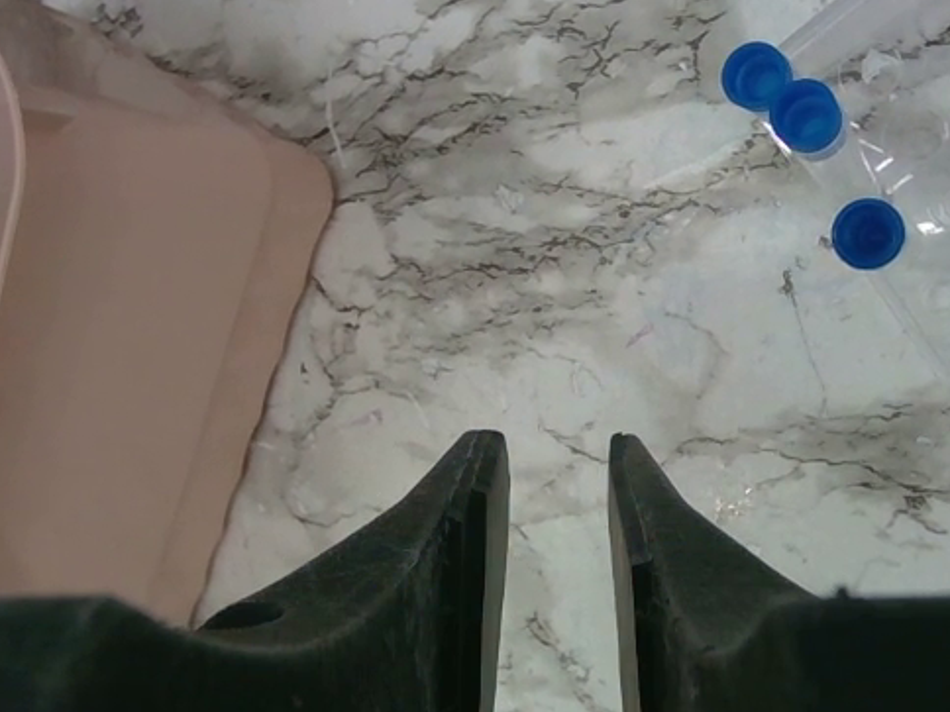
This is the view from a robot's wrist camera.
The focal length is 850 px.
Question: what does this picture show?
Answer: a dark two-fingered gripper over a marbled surface, with a pinkish bin on the left and clear tubes with blue ends at the upper right.

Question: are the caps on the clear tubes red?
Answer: no, they're blue

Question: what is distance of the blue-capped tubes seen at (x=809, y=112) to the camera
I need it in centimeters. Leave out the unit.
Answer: 16.0

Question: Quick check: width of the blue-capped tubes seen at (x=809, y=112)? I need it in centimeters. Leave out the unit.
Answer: 1.2

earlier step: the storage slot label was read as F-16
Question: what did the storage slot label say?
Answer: F-16

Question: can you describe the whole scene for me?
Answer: a dark gripper reaches in from the bottom over a white and grey marble-patterned surface, with nothing between its fingers. a pinkish-beige plastic container takes up the left side. three clear tubes with blue ends sit toward the upper right.

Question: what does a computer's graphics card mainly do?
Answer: renders images for the display

